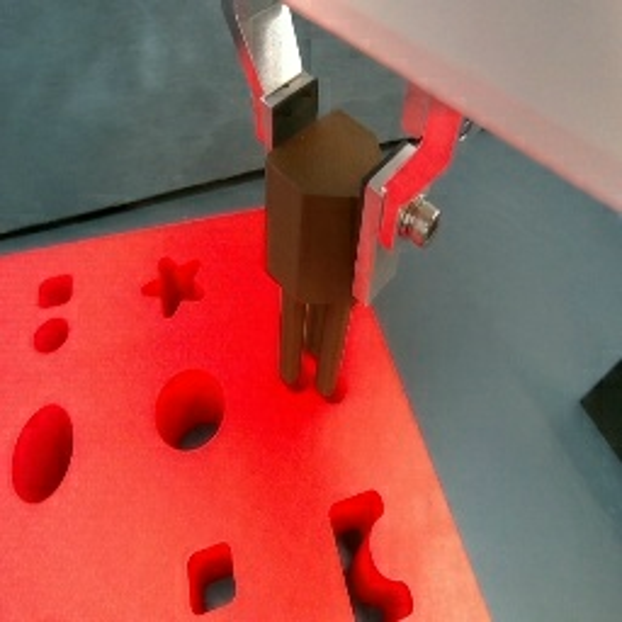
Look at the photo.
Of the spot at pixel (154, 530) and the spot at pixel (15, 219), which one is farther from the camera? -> the spot at pixel (15, 219)
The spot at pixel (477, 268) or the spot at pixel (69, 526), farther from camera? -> the spot at pixel (477, 268)
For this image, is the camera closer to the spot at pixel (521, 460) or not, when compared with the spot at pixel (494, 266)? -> yes
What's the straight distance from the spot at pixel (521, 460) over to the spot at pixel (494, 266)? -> 5.4 in
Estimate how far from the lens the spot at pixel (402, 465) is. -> 7.4 in
